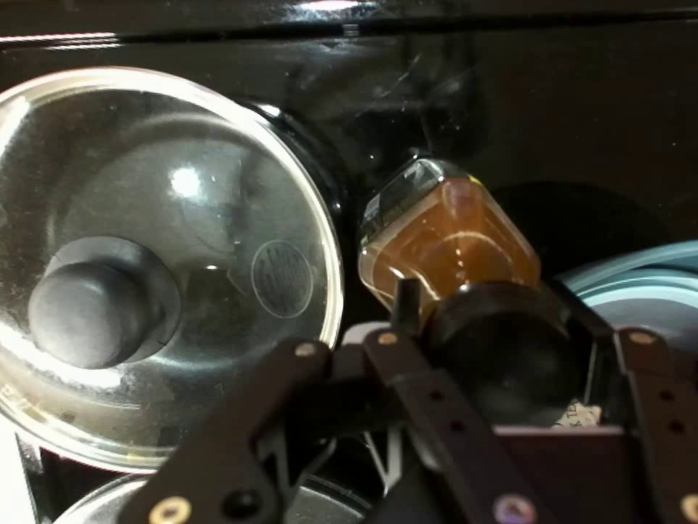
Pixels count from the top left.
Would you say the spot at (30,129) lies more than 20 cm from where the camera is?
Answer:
yes
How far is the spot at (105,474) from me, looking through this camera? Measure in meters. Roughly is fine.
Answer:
0.40 m
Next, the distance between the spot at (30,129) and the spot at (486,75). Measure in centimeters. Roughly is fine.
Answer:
24 cm
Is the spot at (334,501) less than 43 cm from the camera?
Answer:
yes
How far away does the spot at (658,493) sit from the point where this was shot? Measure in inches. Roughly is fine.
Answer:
3 in
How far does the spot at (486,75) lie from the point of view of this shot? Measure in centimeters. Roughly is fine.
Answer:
32 cm
